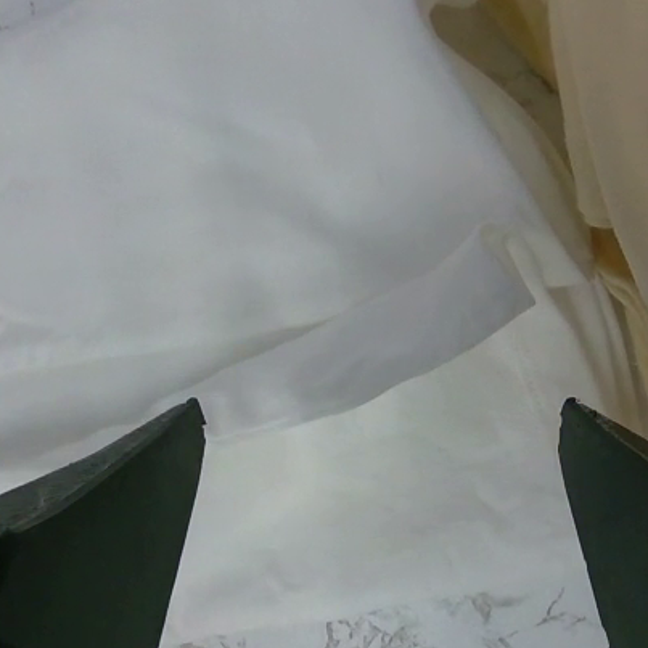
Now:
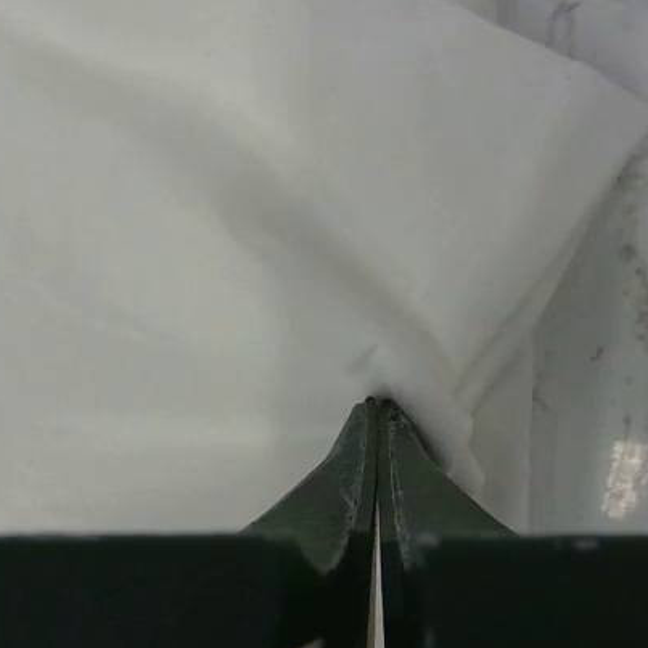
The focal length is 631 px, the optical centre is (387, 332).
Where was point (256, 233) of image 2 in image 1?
out of view
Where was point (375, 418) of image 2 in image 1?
on the gripper
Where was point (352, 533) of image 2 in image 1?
on the gripper
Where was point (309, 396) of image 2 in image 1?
out of view
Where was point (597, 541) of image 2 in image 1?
on the gripper
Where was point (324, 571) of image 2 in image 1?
on the gripper
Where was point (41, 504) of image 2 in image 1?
out of view
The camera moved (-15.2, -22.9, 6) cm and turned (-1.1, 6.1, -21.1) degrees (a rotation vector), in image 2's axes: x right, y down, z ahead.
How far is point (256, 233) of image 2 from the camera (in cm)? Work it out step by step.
Same point in image 1: out of view, so can't triangulate
Depth ≈ 15.6 cm
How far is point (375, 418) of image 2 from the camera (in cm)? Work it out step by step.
Same point in image 1: it moves with the camera, so can't triangulate
Depth ≈ 13.3 cm
